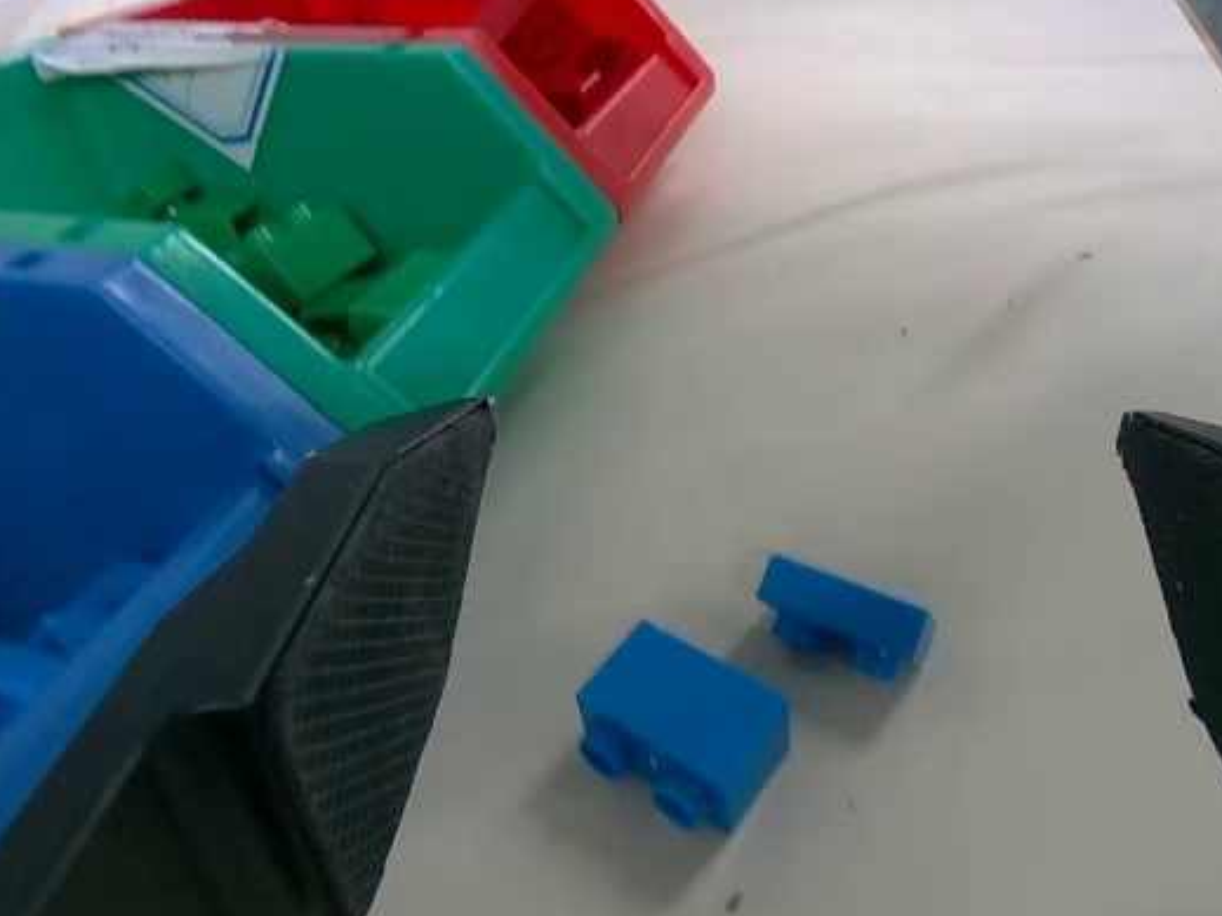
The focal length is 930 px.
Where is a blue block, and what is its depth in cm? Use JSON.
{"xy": [674, 717], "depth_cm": 15.3}
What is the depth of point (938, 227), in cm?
31.1
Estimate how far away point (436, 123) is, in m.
0.249
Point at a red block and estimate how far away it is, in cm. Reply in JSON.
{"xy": [563, 22], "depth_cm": 32.3}
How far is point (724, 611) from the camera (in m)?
0.189
